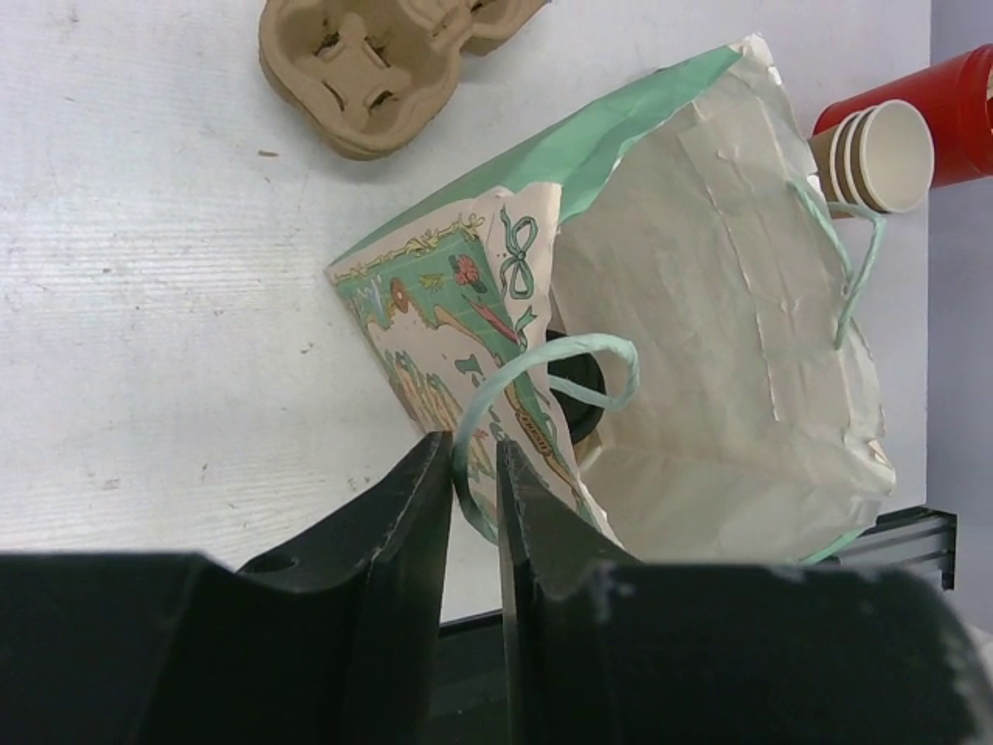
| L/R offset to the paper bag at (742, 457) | right: 6 inches |
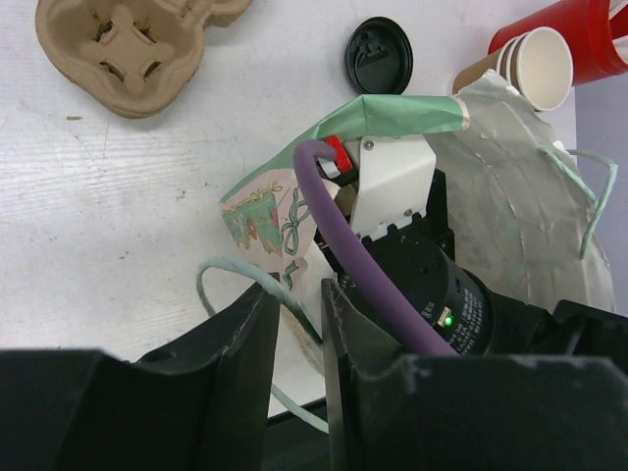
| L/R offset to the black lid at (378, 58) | right: 3 inches |
